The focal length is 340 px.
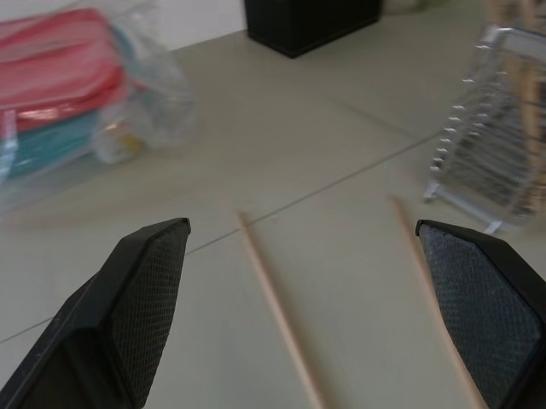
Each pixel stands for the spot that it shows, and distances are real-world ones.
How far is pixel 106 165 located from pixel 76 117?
62 mm

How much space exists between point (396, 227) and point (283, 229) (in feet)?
0.296

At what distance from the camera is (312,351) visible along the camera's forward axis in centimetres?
20.9

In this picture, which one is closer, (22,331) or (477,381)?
(477,381)

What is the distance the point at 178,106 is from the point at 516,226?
1.059 ft

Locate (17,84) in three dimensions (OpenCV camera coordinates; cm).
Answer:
(-24.6, -11.7, 31.9)

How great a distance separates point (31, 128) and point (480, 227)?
0.393 meters

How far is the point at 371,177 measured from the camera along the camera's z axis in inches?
12.24

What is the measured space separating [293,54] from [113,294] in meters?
0.486

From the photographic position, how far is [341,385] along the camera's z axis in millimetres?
194

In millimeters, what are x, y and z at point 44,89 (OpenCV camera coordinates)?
(-214, -110, 309)

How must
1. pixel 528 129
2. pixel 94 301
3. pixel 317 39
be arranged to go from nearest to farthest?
1. pixel 94 301
2. pixel 528 129
3. pixel 317 39

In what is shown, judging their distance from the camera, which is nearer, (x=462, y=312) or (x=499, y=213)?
(x=462, y=312)

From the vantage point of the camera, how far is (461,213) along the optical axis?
0.892 feet

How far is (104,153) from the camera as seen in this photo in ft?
1.120

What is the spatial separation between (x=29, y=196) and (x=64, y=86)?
0.115m

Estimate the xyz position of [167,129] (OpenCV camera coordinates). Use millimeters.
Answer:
(-107, -78, 338)

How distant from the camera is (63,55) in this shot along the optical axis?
35.4 cm

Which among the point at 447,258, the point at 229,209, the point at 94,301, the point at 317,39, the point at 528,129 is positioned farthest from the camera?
the point at 317,39

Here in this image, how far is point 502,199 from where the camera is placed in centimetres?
26.7

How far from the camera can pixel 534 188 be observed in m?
0.238

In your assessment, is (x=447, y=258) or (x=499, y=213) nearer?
(x=447, y=258)

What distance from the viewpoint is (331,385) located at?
0.194 m
